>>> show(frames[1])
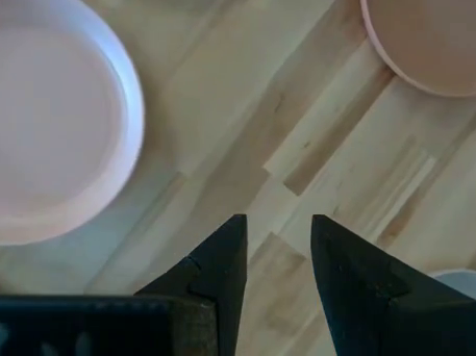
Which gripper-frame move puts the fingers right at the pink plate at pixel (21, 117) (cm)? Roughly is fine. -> 20 cm to the left, 0 cm up and 17 cm forward
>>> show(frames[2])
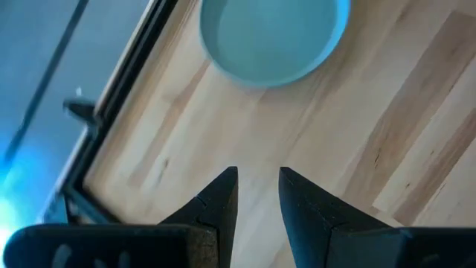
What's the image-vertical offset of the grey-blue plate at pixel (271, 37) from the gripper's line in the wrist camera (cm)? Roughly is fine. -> 7 cm up
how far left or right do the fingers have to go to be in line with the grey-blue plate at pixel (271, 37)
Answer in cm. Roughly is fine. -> 3 cm to the right
